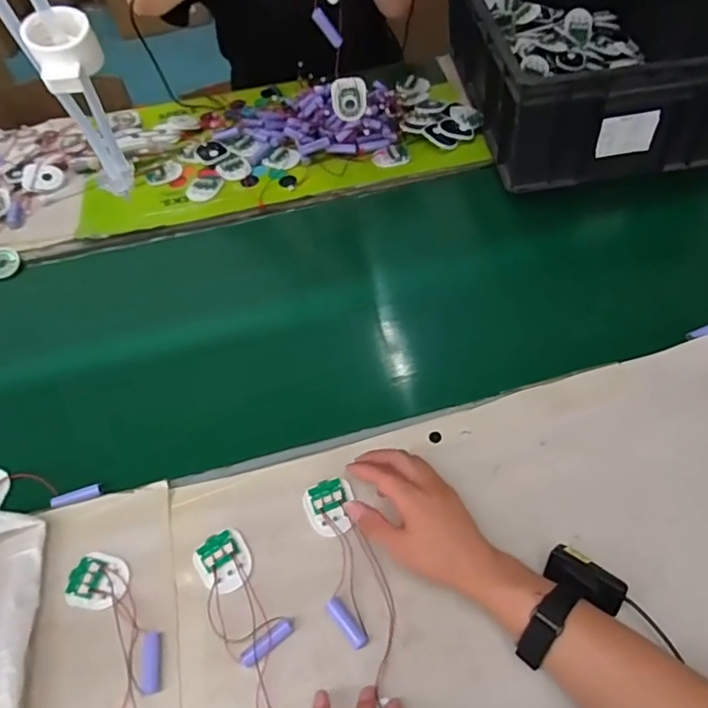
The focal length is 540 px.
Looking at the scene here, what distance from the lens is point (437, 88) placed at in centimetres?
99.3

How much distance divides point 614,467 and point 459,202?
0.674 meters

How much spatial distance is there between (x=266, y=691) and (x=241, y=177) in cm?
73.0

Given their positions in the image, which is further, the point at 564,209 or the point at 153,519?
the point at 564,209

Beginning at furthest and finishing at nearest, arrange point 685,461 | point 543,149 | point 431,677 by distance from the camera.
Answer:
1. point 543,149
2. point 685,461
3. point 431,677

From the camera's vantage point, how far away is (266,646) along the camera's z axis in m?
0.492

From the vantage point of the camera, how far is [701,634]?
456 millimetres

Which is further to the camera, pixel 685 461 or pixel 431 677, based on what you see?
pixel 685 461

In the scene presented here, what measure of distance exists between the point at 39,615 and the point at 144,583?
97 millimetres

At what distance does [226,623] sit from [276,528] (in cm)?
9.7

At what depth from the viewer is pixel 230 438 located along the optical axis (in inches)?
34.91

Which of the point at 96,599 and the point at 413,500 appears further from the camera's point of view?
the point at 96,599

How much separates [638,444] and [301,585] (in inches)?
15.02

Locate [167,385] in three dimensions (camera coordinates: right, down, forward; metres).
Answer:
(-0.282, 0.051, 0.867)

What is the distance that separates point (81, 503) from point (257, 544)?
0.192 m

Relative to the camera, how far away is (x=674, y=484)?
530 millimetres

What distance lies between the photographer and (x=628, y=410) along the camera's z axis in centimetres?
57.9

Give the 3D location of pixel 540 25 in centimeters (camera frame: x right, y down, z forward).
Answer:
(35.1, -61.1, 100.4)

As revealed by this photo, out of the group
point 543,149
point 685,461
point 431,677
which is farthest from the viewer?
point 543,149

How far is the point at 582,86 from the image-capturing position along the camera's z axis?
2.228 feet

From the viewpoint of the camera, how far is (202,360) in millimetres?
923

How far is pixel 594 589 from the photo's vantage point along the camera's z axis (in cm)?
44.6

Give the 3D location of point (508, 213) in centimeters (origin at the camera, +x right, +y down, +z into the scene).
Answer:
(28.8, -25.9, 99.2)
